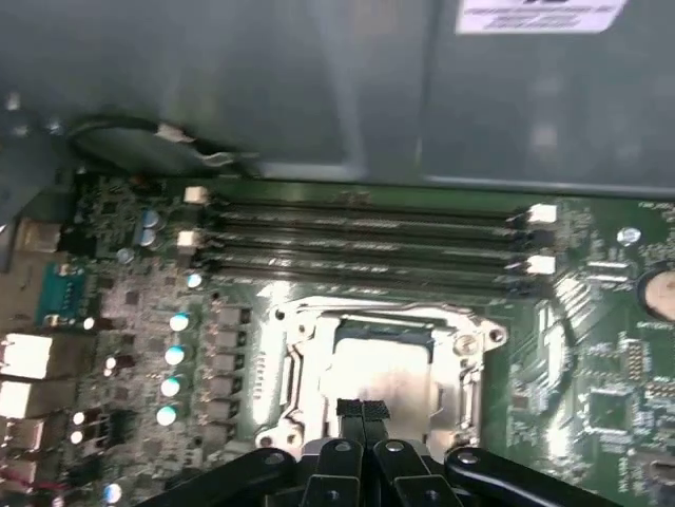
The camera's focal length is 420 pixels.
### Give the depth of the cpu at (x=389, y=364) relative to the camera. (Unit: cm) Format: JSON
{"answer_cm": 17.6}

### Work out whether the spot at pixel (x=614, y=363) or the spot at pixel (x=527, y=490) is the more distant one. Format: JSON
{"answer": "spot at pixel (x=614, y=363)"}

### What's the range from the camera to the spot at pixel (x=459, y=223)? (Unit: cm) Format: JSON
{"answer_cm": 18.6}

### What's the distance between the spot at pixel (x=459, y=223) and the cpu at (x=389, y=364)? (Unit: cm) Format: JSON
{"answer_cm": 6.9}

